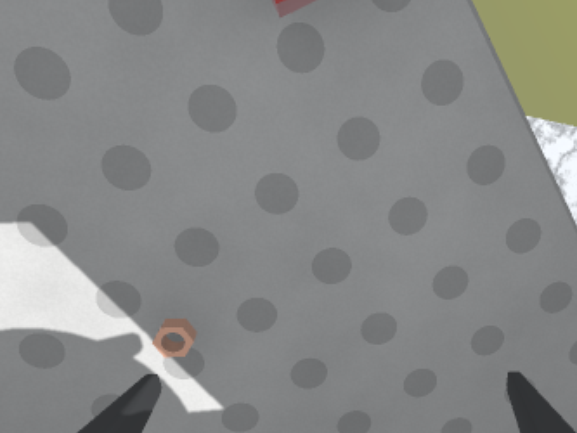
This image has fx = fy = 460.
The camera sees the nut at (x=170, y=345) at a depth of 0.138 meters.
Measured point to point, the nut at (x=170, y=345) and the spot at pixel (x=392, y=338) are 0.066 meters apart.
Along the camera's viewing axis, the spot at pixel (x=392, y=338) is 0.140 meters out.
